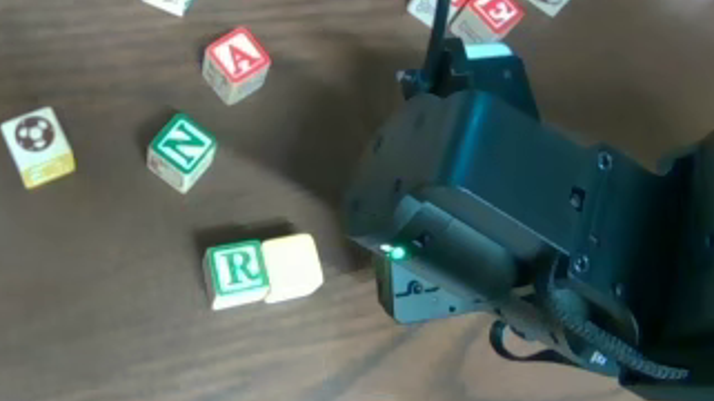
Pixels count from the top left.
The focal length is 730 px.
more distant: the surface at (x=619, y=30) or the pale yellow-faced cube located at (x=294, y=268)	the surface at (x=619, y=30)
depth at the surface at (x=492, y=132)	232 millimetres
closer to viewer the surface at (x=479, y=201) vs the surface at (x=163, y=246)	the surface at (x=479, y=201)
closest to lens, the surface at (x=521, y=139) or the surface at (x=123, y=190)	the surface at (x=521, y=139)
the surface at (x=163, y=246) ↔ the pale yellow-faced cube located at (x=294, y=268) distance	79 millimetres
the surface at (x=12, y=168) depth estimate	396 millimetres
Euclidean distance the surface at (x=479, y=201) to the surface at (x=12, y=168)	292 millimetres
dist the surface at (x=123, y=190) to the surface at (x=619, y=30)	382 millimetres
